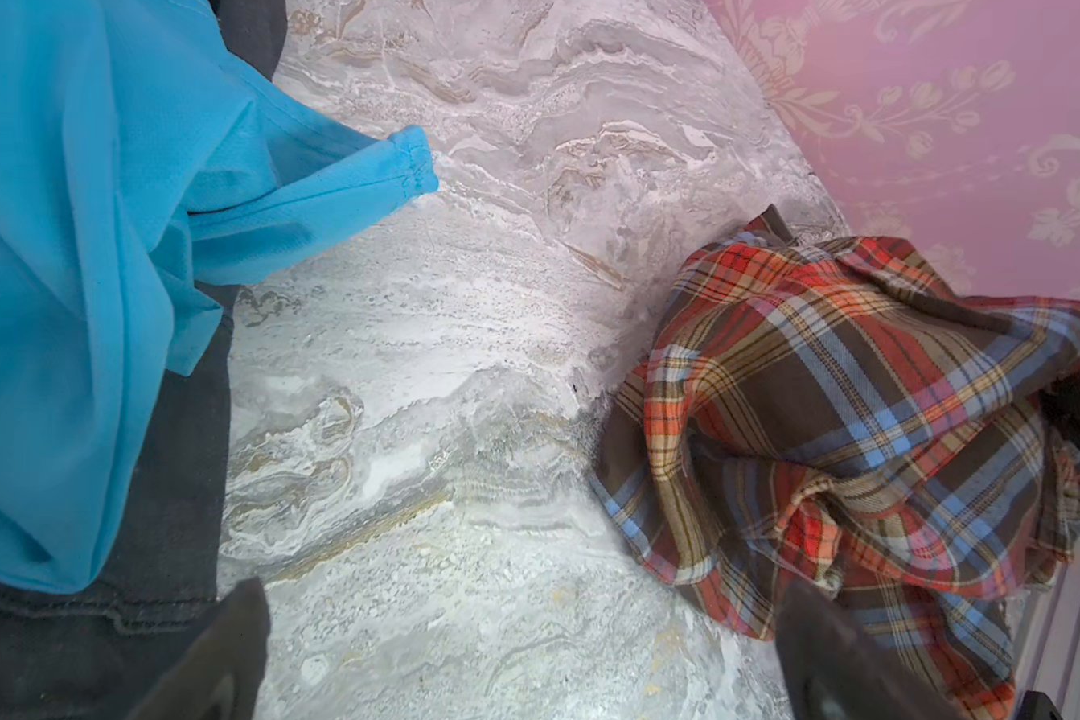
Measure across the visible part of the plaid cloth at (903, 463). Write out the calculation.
Actual span ≈ 23.6 cm
Edge pixels: (645, 359), (1078, 533)
Span in pixels = √((1078 − 645)² + (533 − 359)²) = 467 px
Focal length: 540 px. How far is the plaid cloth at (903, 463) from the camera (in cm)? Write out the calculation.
Distance = focal length × actual span / span in pixels = 540 × 23.6 / 467 = 27.3 cm
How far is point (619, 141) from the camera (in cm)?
43.4
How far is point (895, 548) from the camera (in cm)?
25.0
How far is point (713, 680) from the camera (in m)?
0.30
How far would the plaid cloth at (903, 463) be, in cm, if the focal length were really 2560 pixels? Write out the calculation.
Distance = focal length × actual span / span in pixels = 2560 × 23.6 / 467 = 129.4 cm
